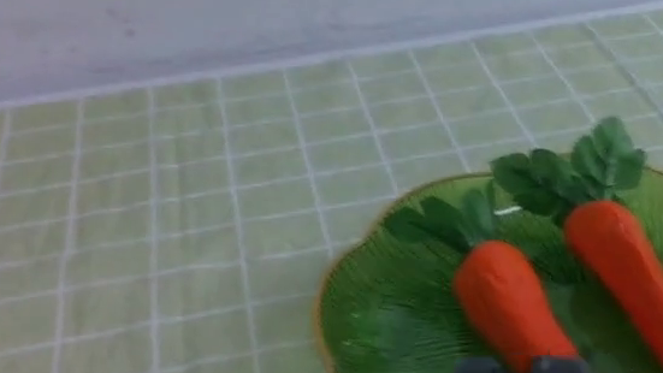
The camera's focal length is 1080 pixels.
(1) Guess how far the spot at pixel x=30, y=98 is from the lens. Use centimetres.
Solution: 80.7 cm from the camera.
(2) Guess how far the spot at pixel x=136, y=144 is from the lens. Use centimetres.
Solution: 73.4 cm from the camera.
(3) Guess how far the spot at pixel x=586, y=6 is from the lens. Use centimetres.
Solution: 84.2 cm from the camera.
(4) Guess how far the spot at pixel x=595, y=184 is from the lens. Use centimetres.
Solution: 57.3 cm from the camera.
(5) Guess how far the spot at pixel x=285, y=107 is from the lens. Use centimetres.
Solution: 75.7 cm from the camera.
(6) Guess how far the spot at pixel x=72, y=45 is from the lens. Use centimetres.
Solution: 80.2 cm from the camera.
